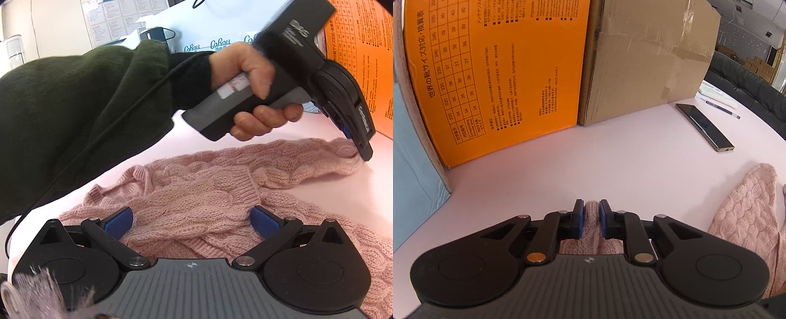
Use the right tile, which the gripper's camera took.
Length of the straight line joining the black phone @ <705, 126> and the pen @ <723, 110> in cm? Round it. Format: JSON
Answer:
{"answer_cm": 25}
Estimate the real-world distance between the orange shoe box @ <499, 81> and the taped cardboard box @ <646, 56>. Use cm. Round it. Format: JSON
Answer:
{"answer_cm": 20}
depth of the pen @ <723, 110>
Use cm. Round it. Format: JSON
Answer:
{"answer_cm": 46}
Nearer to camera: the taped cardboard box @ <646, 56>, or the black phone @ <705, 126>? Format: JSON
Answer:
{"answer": "taped cardboard box"}
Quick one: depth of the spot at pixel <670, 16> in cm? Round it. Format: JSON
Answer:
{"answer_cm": 19}
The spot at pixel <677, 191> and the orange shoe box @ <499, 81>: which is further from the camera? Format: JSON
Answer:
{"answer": "spot at pixel <677, 191>"}
